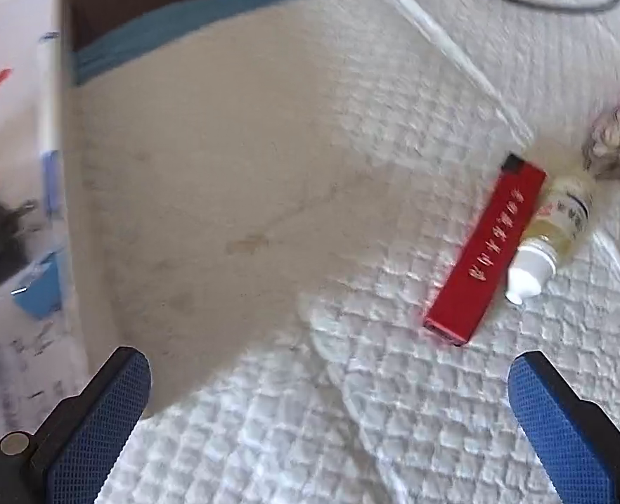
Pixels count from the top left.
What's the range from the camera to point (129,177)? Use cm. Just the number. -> 17.4
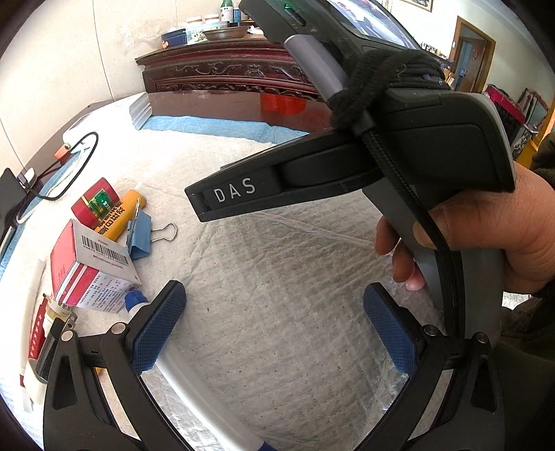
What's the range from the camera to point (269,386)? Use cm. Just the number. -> 8.1
